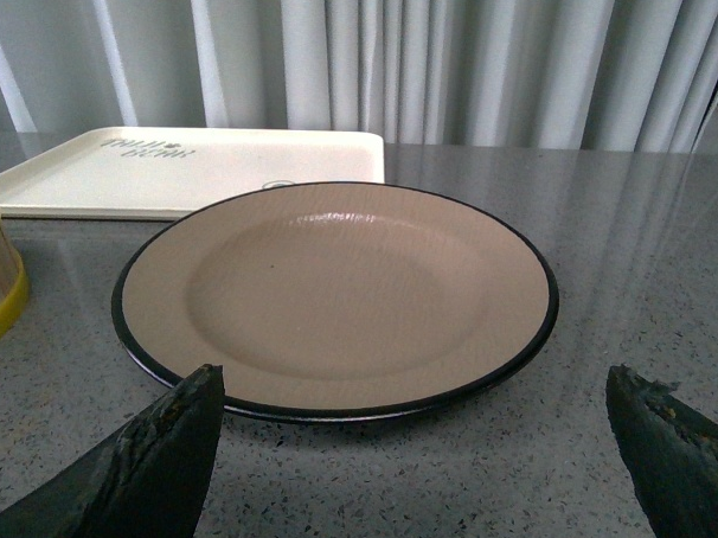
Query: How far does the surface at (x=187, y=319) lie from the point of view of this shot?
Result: I'd say 8.7in.
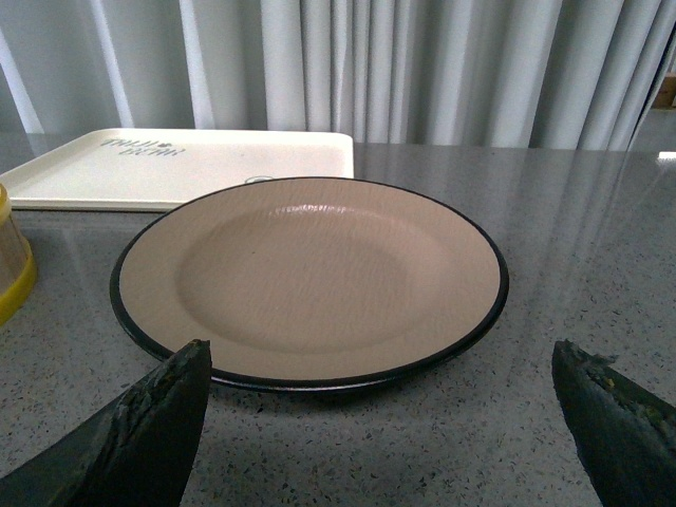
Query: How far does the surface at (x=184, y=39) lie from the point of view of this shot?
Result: I'd say 23.5in.
